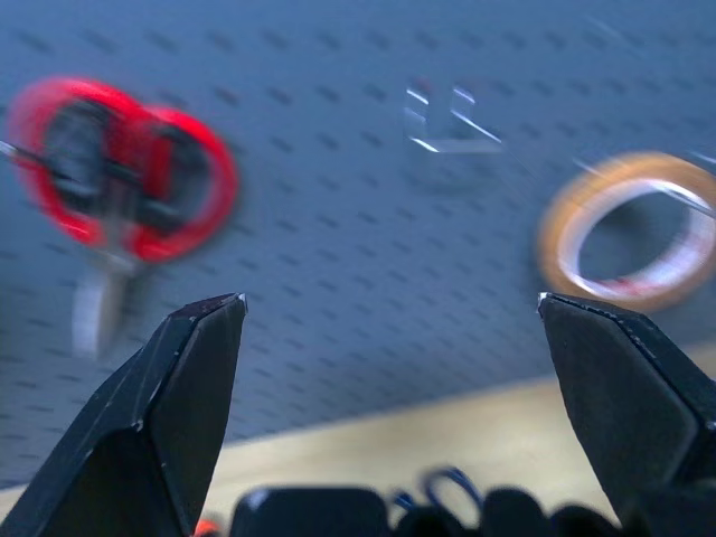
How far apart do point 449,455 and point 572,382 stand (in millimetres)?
298

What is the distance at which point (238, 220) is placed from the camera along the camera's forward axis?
0.775 ft

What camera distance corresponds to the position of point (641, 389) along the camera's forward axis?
71 mm

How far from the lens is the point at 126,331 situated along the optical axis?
26.2 cm

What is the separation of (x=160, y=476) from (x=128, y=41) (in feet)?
0.580

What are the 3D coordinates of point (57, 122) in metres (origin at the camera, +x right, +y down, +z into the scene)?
(-0.124, -0.062, 0.180)

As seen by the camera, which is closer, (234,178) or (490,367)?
(234,178)

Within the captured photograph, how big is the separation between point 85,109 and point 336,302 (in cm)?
17.5

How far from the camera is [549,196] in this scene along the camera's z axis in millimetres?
278

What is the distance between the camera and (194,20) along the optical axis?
17.7 cm

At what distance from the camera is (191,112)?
196 millimetres

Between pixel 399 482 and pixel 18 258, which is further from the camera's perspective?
pixel 399 482

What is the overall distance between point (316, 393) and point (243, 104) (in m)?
0.229

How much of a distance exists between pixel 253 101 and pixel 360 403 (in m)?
0.261

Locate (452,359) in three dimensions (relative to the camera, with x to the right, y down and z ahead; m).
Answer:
(0.079, 0.074, 0.367)

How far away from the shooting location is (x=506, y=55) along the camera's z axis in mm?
217

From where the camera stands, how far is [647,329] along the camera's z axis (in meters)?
0.078

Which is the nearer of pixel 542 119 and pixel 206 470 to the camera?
pixel 206 470

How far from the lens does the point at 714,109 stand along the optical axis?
0.885 feet

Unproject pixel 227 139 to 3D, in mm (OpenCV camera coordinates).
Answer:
(-62, -62, 208)

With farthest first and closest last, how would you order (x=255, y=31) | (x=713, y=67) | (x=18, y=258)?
(x=713, y=67) → (x=18, y=258) → (x=255, y=31)

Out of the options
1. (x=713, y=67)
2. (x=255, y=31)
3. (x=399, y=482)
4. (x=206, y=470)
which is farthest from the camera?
(x=399, y=482)

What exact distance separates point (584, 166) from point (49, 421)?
389mm
